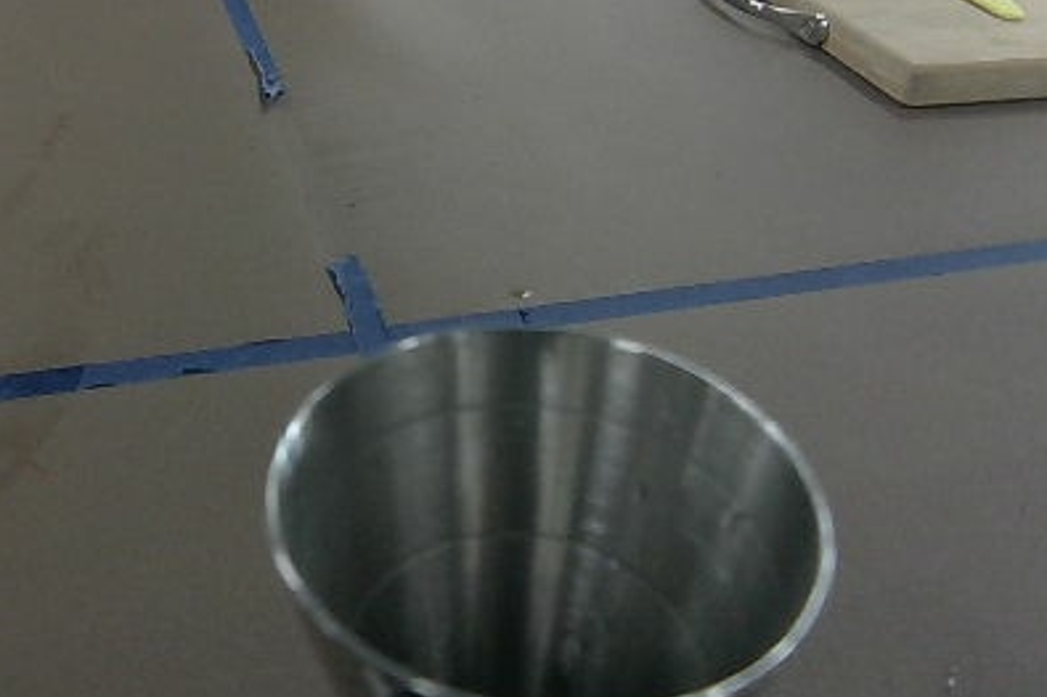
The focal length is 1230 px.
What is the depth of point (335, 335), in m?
0.328
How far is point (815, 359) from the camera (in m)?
0.325
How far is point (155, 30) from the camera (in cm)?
52.1
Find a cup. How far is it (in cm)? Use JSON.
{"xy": [552, 549], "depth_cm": 15.4}
